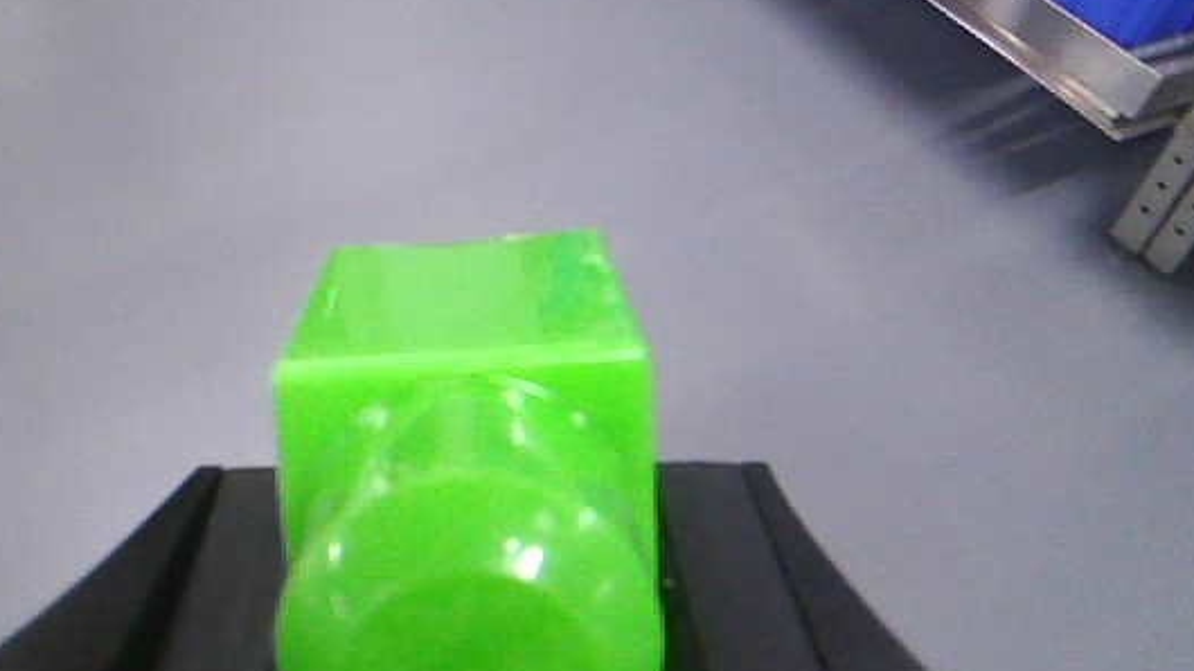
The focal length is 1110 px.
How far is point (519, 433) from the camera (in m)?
0.09
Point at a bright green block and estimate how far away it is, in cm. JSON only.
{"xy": [471, 622], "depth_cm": 8.3}
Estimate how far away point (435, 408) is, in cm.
9.4
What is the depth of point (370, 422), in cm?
9.6
